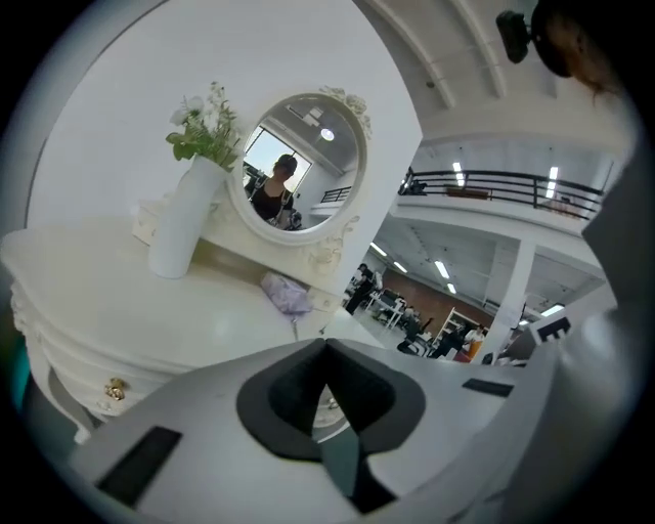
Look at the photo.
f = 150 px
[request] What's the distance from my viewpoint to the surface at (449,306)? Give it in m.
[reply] 4.167 m
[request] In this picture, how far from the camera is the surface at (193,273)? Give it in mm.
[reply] 305 mm
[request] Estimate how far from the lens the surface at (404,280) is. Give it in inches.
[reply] 212.0 in
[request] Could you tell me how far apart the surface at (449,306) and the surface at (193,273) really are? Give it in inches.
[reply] 239.0 in
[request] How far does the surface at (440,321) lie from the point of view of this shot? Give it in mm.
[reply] 4177 mm
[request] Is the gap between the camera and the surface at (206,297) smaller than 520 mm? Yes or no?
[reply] Yes
